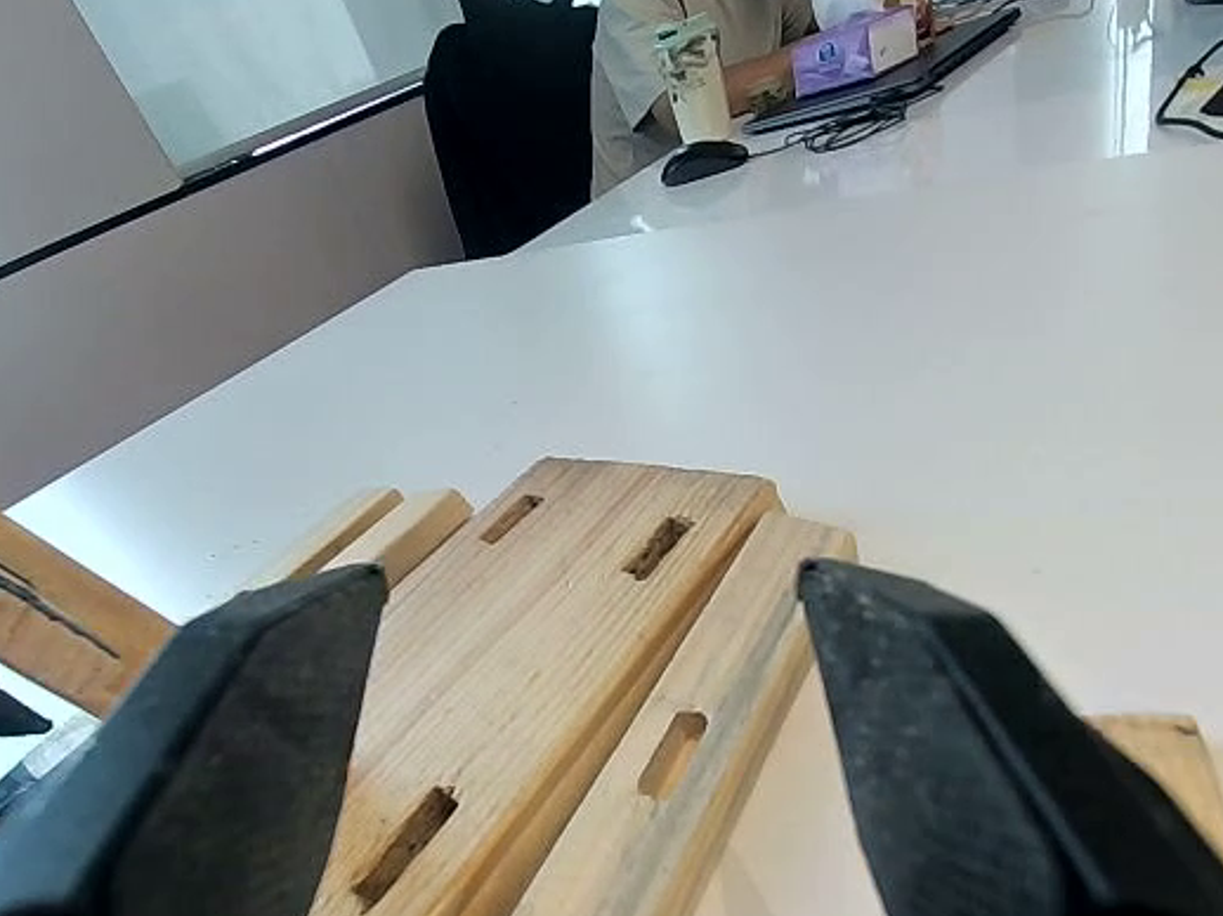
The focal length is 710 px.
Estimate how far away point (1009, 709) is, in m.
0.062
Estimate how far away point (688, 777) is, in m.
0.194
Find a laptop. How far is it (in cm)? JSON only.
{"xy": [969, 38], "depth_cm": 86.9}
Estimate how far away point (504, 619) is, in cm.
26.8
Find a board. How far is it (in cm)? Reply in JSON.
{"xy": [527, 640], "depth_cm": 25.3}
